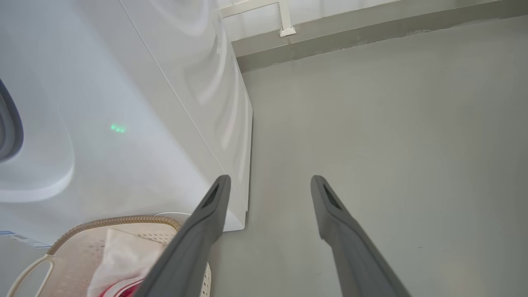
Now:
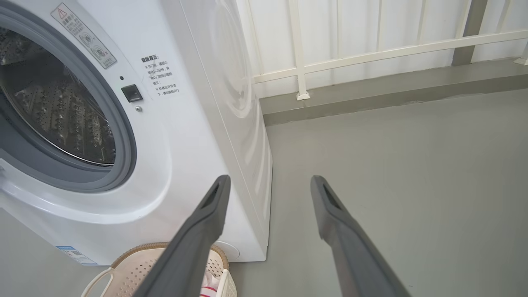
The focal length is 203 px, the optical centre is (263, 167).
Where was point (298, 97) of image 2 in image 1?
[281, 33]
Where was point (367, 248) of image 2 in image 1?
on the gripper
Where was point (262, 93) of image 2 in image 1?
[239, 32]
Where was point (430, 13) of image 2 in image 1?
out of view
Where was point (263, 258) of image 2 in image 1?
[241, 226]
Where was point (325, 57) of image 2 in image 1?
out of view
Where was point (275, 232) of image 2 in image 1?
[257, 194]
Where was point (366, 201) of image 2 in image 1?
[365, 150]
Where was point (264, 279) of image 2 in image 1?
[244, 250]
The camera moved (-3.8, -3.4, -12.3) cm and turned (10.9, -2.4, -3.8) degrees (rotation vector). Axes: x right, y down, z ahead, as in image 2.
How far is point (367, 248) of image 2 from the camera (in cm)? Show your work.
Match in image 1: it moves with the camera, so can't triangulate
Depth by eye ~ 6.6 cm
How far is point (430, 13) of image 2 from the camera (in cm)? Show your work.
Match in image 1: out of view, so can't triangulate
Depth by eye ~ 93.2 cm
